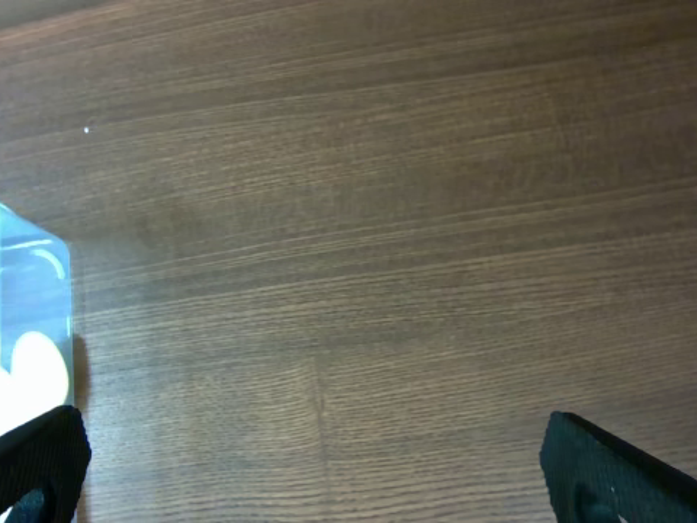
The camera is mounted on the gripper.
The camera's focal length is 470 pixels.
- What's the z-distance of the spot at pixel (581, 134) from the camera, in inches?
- 11.3 in
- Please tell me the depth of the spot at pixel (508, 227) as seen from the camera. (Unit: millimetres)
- 275 mm
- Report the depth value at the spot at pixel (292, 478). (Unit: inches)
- 9.8 in
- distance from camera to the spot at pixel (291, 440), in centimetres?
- 25.3 cm
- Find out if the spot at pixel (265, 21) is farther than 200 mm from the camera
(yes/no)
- yes
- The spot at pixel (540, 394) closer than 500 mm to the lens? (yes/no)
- yes
